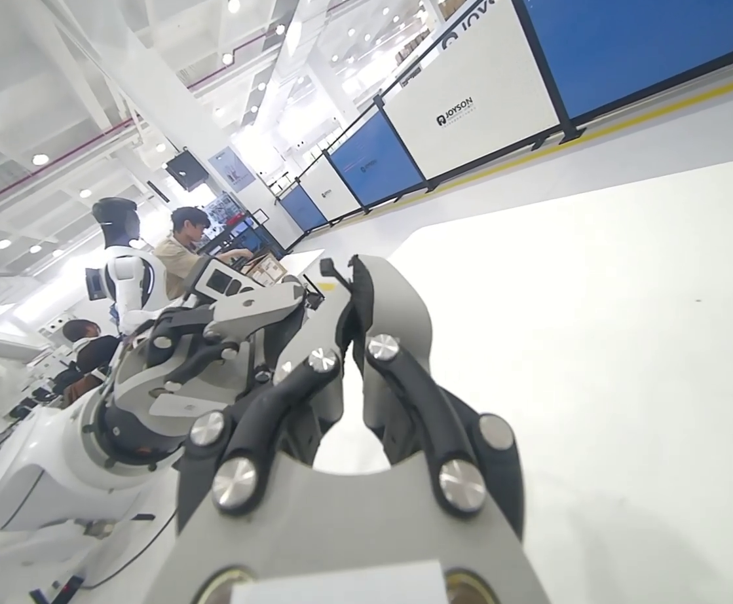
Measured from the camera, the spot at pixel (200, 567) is 5.3cm away.
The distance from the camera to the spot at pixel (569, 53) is 151.1cm.
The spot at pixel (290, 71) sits 466.4cm from the camera.
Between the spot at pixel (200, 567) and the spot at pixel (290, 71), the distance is 623.2cm.
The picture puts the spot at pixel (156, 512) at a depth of 180.9cm.
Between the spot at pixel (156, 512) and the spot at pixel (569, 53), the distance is 351.5cm.
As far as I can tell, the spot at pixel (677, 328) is 24.5cm from the camera.
